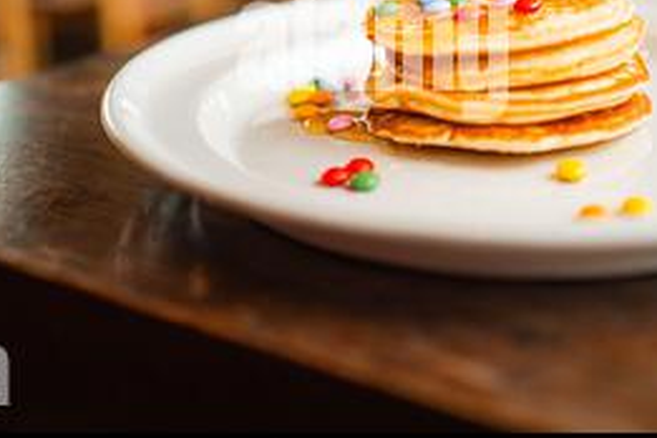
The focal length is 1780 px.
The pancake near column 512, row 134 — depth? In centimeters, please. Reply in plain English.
The distance between the camera and the pancake near column 512, row 134 comes out to 62.3cm.
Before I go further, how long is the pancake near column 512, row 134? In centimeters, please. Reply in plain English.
Measured along its longest side, the pancake near column 512, row 134 is about 9.7cm.
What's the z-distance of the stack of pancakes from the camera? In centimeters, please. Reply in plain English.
The stack of pancakes appears at a camera distance of 63.1cm.
